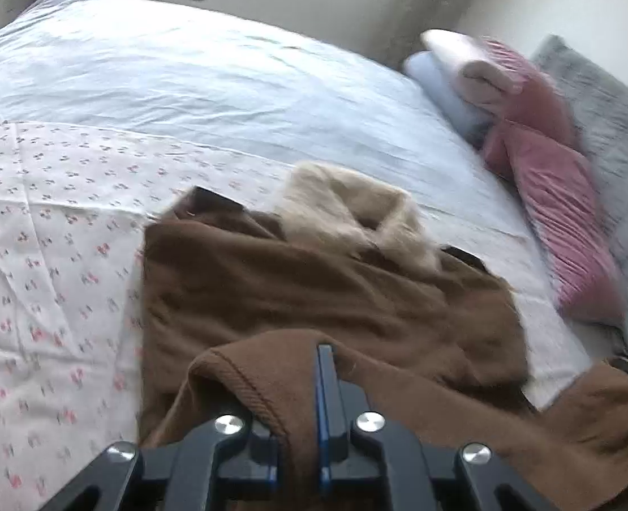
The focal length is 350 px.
Length of the straight line joining the spot at [60, 42] and the spot at [13, 204]? I need it in cm. -> 57.5
the depth at the spot at [13, 204]? I need it in cm. -> 30.3
Between the beige furry collar at [344, 208] and the folded blanket at [469, 66], which is at greater depth? -> folded blanket
